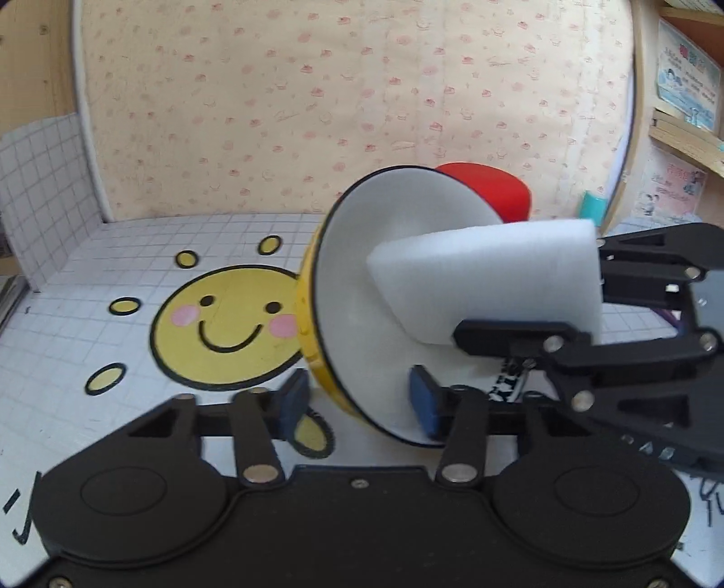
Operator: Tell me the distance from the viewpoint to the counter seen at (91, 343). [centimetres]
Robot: 17.6 cm
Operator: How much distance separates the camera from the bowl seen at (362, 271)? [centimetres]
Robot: 13.8 cm
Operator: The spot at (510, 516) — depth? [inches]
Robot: 1.8 in
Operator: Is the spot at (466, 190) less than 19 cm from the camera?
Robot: Yes
